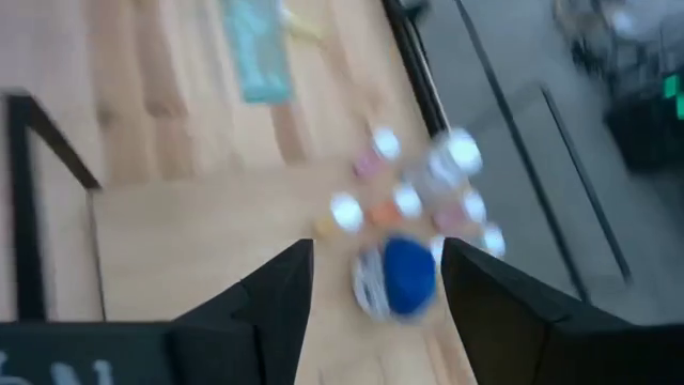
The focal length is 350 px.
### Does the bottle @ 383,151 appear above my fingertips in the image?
Yes.

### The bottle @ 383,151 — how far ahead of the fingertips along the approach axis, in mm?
Estimated 231 millimeters.

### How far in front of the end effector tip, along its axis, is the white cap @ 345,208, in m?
Roughly 0.180 meters.

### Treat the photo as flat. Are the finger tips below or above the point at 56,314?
In the photo, the finger tips are above the point at 56,314.

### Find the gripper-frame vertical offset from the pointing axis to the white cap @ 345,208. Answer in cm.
The gripper's vertical error to the white cap @ 345,208, expressed in its own frame, is 6.1 centimeters down.

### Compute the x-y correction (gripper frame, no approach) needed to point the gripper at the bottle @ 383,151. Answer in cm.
The sideways and vertical offset from the gripper's axis to the bottle @ 383,151 is 2.3 centimeters right and 2.4 centimeters down.

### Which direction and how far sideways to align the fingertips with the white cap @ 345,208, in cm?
Roughly 1.2 centimeters left for the white cap @ 345,208.

